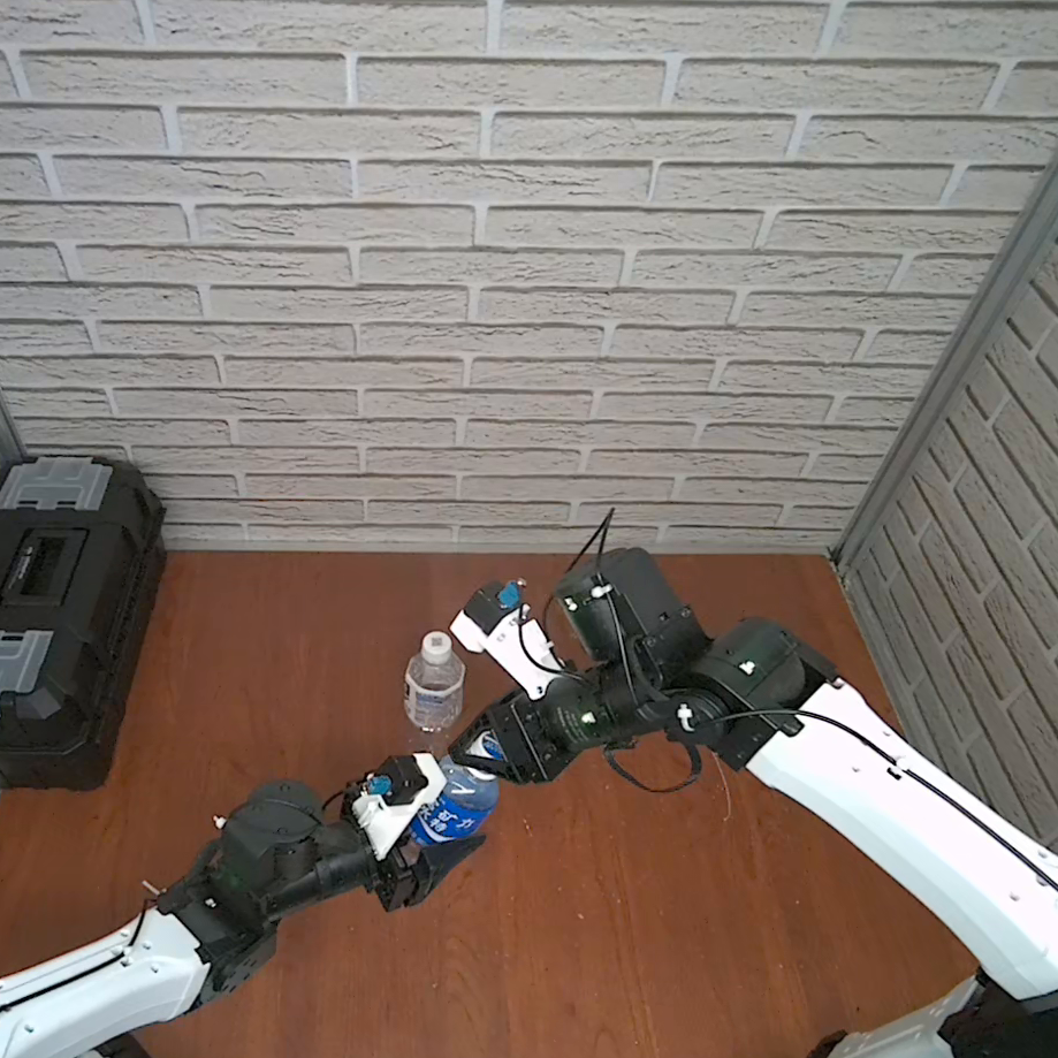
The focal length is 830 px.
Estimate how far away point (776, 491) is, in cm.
118.9
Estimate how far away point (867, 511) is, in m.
1.183
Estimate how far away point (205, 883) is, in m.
0.661
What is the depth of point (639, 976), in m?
0.853
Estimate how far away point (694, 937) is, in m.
0.882
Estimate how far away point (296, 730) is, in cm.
103.7
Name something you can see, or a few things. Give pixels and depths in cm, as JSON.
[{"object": "clear labelled standing bottle", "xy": [435, 687], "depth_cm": 87.1}, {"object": "black plastic toolbox", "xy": [18, 668], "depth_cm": 87.0}]
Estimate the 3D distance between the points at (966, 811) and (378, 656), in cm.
74.2
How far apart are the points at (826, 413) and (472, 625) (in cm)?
73.3
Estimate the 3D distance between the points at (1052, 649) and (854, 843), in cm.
58.2
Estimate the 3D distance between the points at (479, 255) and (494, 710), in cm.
56.8
